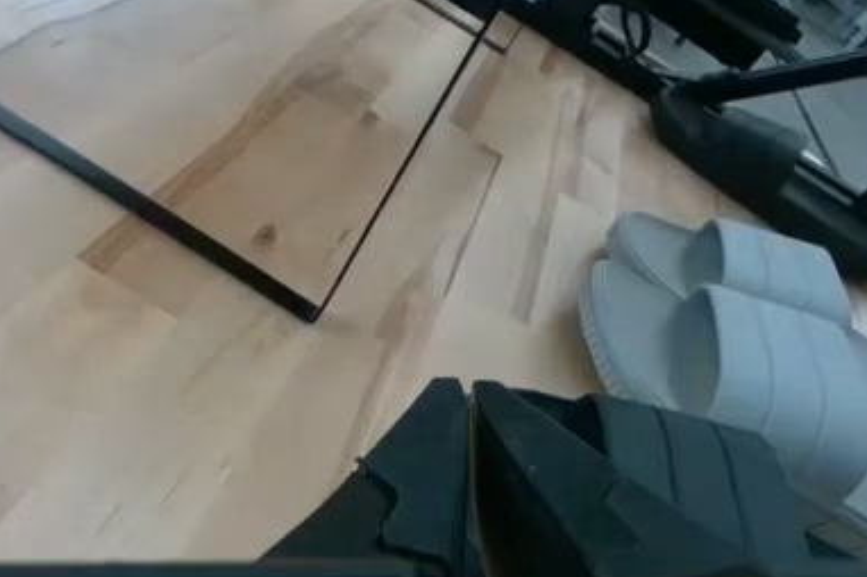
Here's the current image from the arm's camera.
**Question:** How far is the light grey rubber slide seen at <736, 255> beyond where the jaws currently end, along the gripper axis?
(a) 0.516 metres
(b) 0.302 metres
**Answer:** (b)

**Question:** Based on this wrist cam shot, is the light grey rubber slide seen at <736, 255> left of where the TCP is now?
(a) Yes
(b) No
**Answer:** (b)

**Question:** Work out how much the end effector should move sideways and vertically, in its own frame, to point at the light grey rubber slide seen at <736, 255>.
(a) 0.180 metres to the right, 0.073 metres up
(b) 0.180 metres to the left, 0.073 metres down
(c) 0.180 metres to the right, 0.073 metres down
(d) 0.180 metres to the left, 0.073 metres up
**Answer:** (c)

